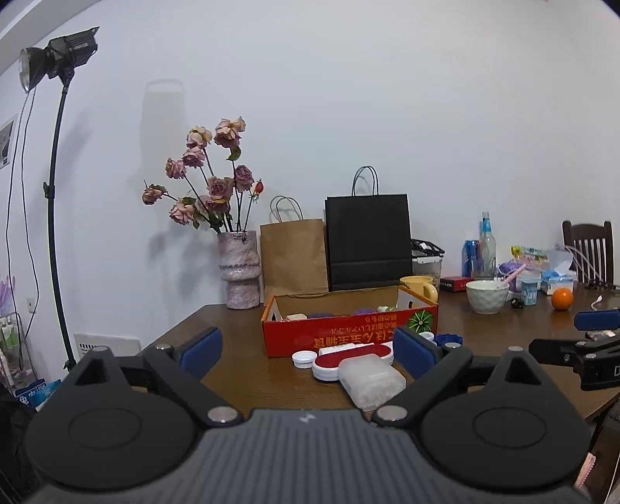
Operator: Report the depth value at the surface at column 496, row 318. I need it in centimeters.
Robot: 56.2 cm
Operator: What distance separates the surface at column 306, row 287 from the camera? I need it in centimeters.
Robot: 88.3 cm
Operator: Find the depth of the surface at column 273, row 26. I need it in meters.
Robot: 0.887 m
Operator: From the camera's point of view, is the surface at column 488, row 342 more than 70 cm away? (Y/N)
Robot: N
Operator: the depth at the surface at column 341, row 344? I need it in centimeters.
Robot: 49.4 cm
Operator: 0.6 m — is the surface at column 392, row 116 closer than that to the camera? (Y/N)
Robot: N
